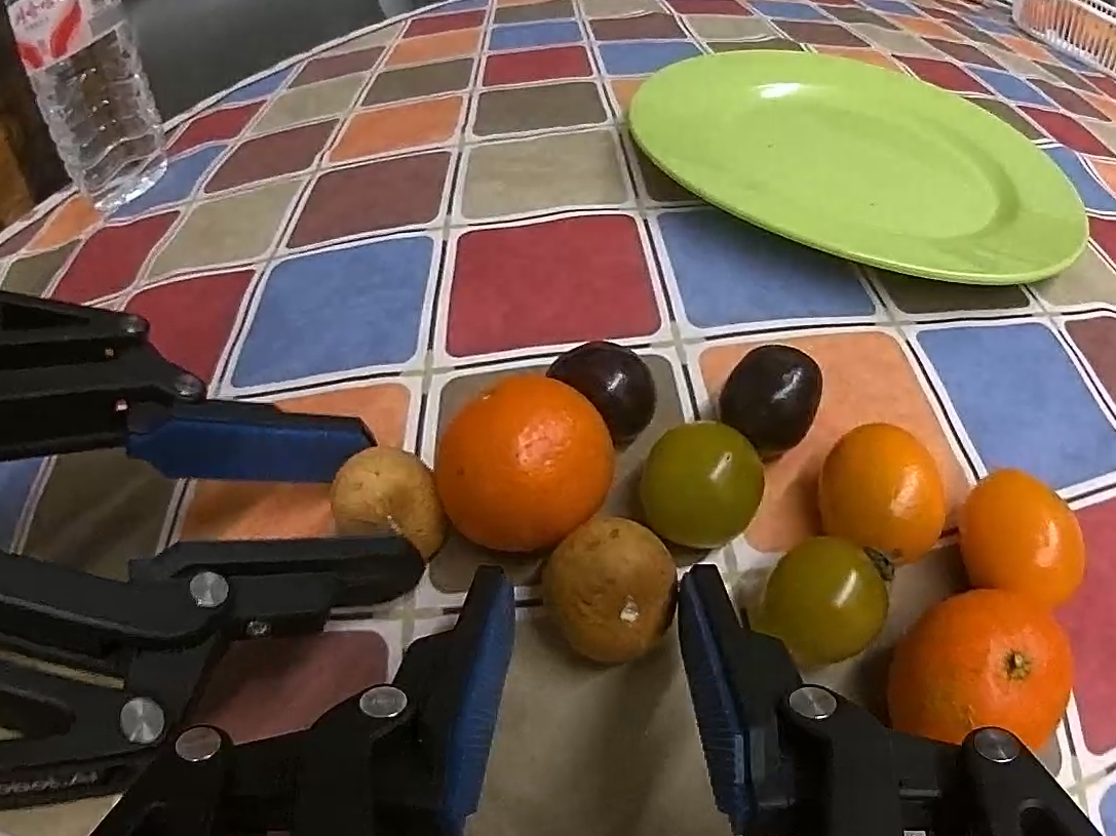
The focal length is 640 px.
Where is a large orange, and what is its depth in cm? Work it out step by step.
Pixel: (526, 458)
Opposite edges: (448, 518), (597, 412)
Apparent size = sqrt((597 - 448)**2 + (518 - 412)**2) = 183 px
Physical size ~ 3.9 cm
Distance from the camera = focal length * physical size / apparent size = 640 * 3.9 / 183 = 13.6 cm
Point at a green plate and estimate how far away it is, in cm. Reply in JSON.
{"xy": [845, 157], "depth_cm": 26.5}
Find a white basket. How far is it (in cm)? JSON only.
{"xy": [1056, 13], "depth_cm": 51.6}
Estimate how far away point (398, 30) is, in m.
0.460
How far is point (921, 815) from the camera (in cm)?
6.3
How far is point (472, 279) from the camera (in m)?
0.216
